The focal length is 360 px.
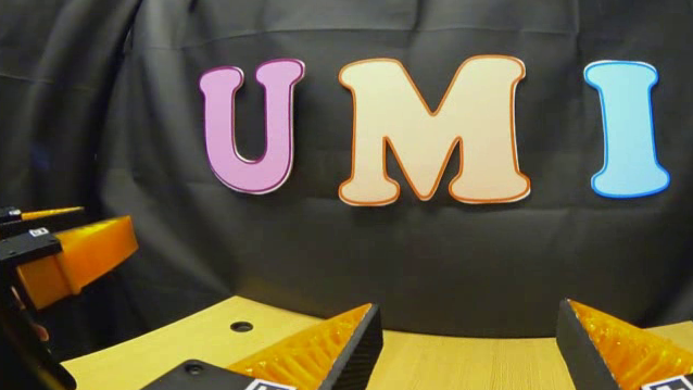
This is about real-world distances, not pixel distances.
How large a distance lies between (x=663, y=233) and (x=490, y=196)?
37.9cm

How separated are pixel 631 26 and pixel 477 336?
0.833 m

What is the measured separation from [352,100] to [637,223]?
0.626 meters

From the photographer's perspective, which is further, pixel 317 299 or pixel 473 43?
pixel 317 299

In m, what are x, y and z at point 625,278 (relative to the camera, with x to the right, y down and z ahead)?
(0.529, 0.217, 0.512)

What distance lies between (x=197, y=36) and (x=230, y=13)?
0.097m

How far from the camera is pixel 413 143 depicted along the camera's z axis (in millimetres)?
624

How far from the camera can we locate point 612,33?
1.548 ft

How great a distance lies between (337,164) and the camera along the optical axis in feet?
2.217

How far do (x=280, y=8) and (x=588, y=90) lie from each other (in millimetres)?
672

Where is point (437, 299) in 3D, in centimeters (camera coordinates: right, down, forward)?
(16.9, 24.3, 66.3)

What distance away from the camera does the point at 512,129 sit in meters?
0.563

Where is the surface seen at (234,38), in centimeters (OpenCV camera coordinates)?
(-27.7, -36.1, 66.9)

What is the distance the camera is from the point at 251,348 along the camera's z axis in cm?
65.7

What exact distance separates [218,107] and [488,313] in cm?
73.2

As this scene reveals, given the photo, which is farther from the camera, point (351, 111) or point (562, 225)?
point (351, 111)

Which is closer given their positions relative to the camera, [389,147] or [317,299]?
[389,147]

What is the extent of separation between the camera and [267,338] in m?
0.700

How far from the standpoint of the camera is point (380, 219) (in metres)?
0.673

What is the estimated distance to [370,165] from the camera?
65.2 centimetres

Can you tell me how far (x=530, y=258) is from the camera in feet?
1.901
